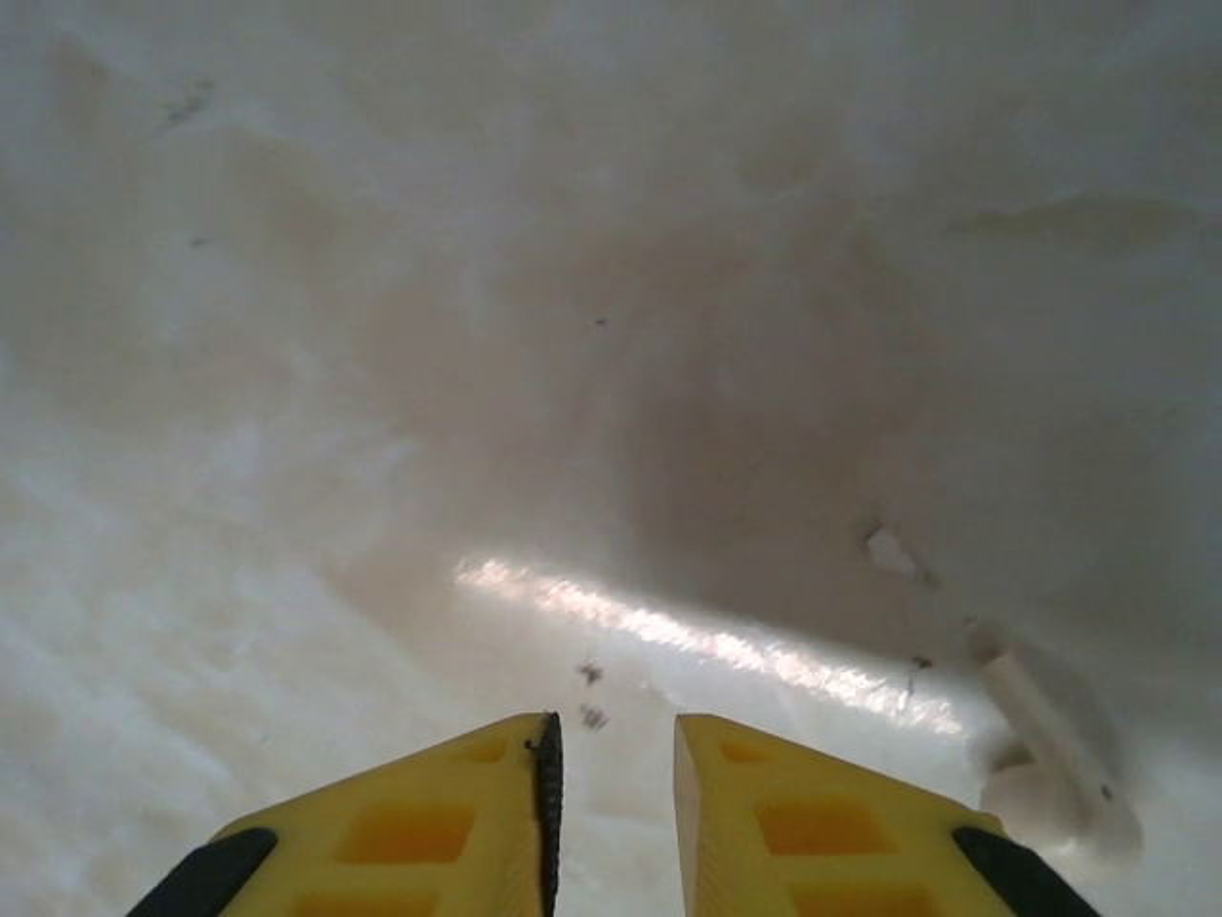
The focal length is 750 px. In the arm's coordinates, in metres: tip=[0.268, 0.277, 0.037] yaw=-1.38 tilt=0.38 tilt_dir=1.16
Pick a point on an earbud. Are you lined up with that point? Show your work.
Earbud: pixel (1041, 751)
Where the gripper would land: (667, 654)
Offset right in the image ≈ 0.053 m
Offset up in the image ≈ -0.008 m
Image right, in the arm's axes = (cos(yaw), sin(yaw)) = (cos(-1.38), sin(-1.38)) = (0.190, -0.982)
Image up, in the arm's axes = (-sin(yaw), cos(yaw)) = (0.982, 0.190)
Move = offset right · image right + offset up · image up = 0.053 · (0.190, -0.982) + (-0.008) · (0.982, 0.190) = (0.002, -0.054) m
Goal = tip + move = (0.268, 0.277) + (0.002, -0.054) = (0.270, 0.223) m
Length of the move = √(0.002² + (-0.054)²) = 0.054 m
Lined up (within 0.02 m)? 0.054 ≥ 0.02, so no
